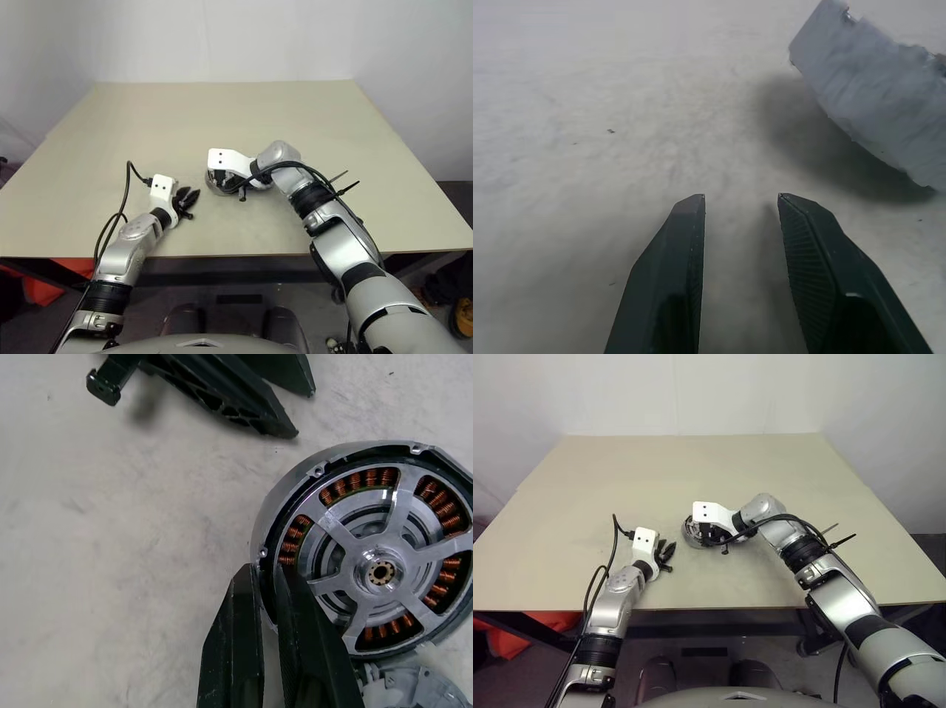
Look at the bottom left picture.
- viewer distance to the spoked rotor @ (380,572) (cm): 9.2
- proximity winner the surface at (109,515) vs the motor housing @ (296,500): motor housing @ (296,500)
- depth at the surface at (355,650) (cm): 9.8
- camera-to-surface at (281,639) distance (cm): 7.6
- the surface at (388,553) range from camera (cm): 8.9
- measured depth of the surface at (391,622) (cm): 9.9
